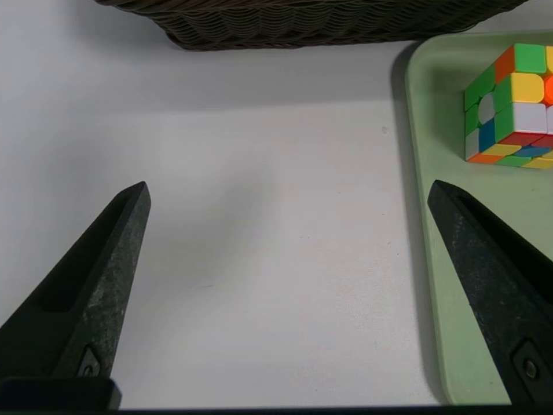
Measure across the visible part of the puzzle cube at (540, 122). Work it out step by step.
Real size ~ 8.1 cm
Edge pixels: (540, 45), (540, 168)
Size in pixels = 168 - 45 = 123 px
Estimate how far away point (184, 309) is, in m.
0.251
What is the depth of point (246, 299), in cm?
25.0
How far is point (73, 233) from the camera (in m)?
0.264
